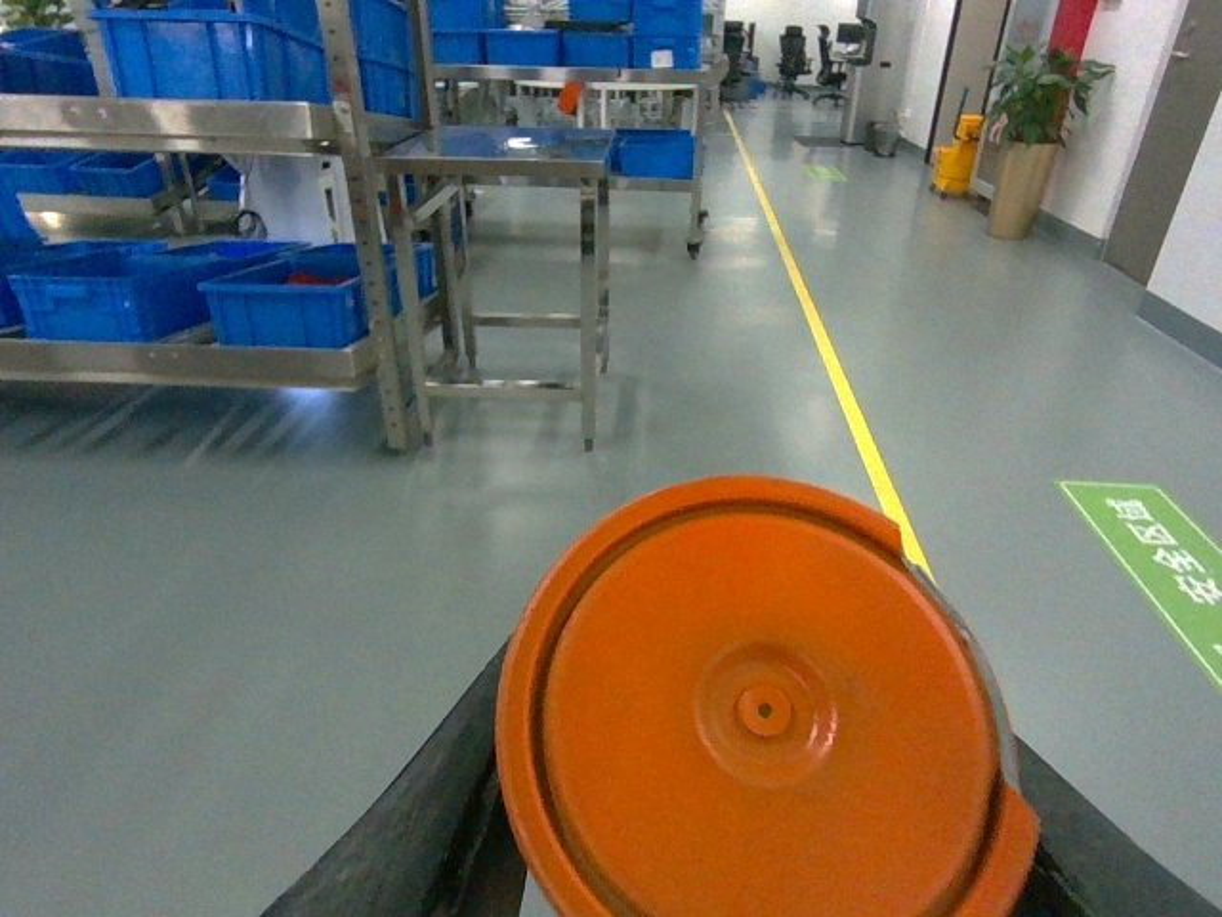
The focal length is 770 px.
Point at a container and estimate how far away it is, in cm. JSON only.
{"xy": [753, 721], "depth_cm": 6.8}
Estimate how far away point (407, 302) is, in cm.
199.6
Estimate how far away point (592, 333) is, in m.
2.015
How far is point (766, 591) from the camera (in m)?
0.069
